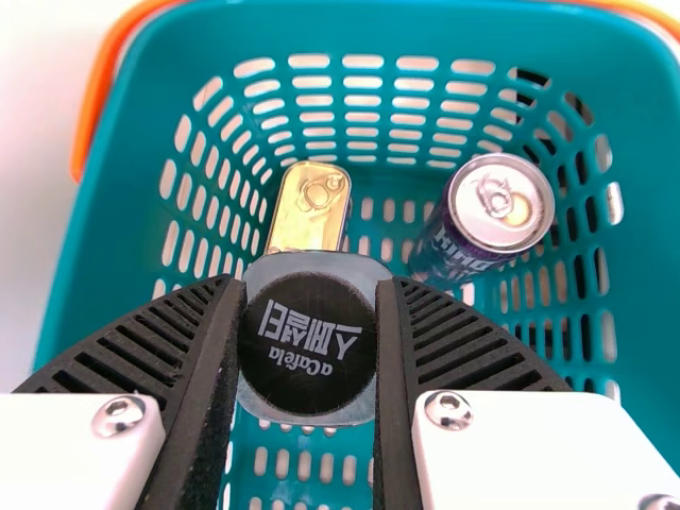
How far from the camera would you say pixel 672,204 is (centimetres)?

17.3

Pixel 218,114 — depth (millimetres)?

274

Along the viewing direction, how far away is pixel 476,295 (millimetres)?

357

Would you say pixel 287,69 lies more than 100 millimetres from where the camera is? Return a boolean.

true

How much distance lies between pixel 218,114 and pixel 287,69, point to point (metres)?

0.054

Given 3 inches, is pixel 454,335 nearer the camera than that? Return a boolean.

false

